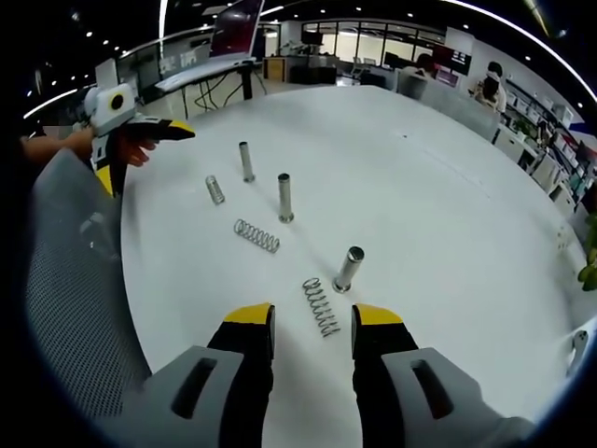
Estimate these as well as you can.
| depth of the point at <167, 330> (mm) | 127 |
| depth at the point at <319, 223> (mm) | 219 |
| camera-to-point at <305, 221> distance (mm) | 220 |
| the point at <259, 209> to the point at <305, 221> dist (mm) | 57 |
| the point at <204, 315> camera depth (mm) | 144 |
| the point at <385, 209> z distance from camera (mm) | 238 |
